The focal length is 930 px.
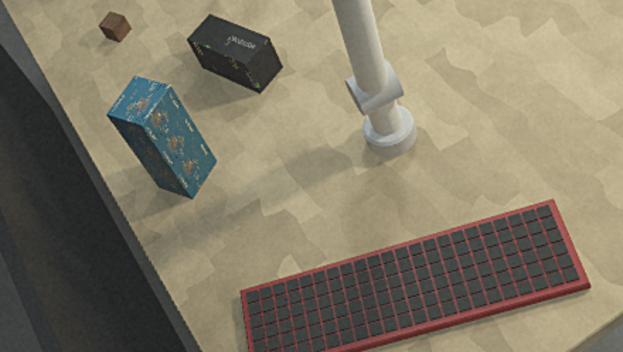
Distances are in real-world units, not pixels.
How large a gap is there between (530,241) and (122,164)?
0.656 m

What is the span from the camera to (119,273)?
180.6 centimetres

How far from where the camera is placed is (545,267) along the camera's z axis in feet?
3.856

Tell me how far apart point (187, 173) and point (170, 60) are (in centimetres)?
30.1

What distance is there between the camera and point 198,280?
1.324 meters

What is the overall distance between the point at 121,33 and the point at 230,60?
0.984ft

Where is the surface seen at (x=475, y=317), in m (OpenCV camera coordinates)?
(0.200, 0.173, 1.172)

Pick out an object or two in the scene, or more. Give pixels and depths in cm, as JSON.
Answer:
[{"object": "box", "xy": [163, 136], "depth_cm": 130.4}, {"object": "keyboard", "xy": [411, 289], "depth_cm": 120.8}]

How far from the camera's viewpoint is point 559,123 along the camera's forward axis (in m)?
1.307

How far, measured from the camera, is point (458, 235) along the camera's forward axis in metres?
1.233

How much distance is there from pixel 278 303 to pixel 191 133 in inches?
11.36

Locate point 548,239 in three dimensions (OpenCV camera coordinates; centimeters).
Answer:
(29.7, 7.9, 119.9)

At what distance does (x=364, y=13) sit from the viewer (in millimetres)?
1082

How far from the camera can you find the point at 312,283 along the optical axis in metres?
1.252

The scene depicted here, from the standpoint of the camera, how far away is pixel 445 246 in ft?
4.042
